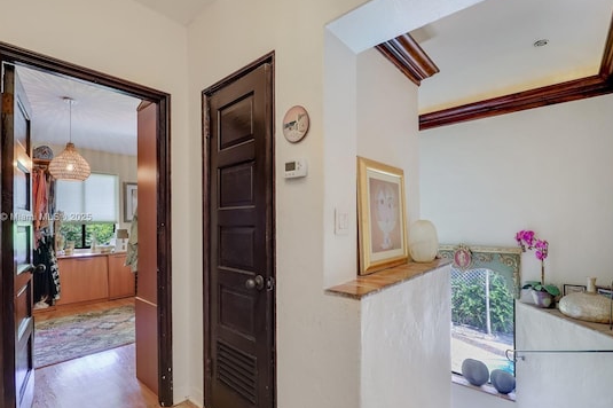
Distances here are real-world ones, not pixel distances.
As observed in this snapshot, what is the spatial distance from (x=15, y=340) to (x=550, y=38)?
4.04m

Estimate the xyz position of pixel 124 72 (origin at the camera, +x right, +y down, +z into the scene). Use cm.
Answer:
(-113, -81, 196)

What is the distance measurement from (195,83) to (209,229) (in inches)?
40.6

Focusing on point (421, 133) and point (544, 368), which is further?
point (421, 133)

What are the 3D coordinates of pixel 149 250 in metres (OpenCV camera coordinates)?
(-1.17, 0.35, 2.29)

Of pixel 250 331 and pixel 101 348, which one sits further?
pixel 101 348

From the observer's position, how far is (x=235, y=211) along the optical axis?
5.98ft

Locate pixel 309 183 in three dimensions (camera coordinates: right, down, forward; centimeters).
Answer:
(2, -9, 147)

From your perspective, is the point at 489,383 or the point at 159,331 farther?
the point at 489,383

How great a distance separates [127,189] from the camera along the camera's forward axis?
589 cm

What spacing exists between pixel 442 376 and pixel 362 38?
2329 mm

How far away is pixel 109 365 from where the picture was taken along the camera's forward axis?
9.03ft

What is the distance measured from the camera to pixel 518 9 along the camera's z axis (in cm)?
208

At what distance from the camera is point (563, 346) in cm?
265

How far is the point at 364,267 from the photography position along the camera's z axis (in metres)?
1.71

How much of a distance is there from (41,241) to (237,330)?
378cm

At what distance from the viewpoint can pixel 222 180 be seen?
6.36 ft

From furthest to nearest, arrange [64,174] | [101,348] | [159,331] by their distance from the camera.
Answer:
[64,174], [101,348], [159,331]

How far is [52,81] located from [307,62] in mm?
2903

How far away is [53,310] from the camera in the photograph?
4.56 m

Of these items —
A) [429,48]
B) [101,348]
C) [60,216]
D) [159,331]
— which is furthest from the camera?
[60,216]

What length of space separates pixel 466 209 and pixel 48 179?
237 inches

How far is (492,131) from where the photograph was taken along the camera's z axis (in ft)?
11.6
